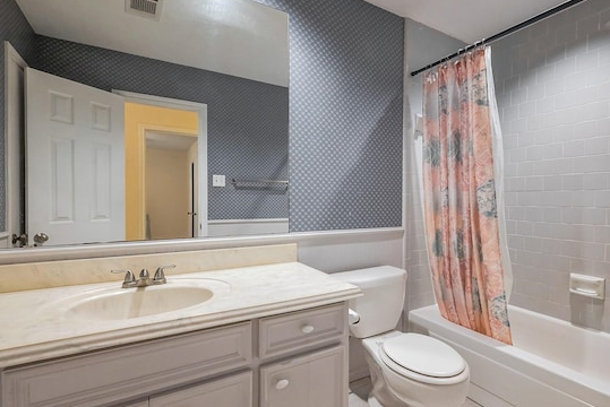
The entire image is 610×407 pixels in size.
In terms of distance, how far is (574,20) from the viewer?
189 centimetres

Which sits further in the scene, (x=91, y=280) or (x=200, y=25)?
(x=200, y=25)

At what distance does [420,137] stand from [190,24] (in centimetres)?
154

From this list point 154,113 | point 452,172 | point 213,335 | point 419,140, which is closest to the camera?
point 213,335

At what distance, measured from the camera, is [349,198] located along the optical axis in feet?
6.15

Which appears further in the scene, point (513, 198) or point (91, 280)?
point (513, 198)

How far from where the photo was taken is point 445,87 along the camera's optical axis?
1.84m

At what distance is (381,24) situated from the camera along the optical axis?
1.99 m

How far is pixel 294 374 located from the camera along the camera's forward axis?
105cm

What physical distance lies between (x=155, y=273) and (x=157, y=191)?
1.17ft

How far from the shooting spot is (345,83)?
186 centimetres

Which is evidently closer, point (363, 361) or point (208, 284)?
point (208, 284)

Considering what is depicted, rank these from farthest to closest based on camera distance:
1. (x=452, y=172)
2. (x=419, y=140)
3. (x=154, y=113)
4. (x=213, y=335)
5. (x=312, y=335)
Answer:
1. (x=419, y=140)
2. (x=452, y=172)
3. (x=154, y=113)
4. (x=312, y=335)
5. (x=213, y=335)

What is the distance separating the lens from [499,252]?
1595 millimetres

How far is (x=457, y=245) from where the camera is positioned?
1785 millimetres

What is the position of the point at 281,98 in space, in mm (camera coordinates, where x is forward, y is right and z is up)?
(1674, -122, 563)

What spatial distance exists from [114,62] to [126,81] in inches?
3.2

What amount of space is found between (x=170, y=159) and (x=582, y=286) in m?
2.49

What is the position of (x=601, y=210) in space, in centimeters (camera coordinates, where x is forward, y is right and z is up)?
(175, 179, -5)

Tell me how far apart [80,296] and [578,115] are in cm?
278

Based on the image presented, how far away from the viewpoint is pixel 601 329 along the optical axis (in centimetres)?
174

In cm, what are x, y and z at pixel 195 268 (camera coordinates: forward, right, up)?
(143, -50, -30)

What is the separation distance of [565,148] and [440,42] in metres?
1.13
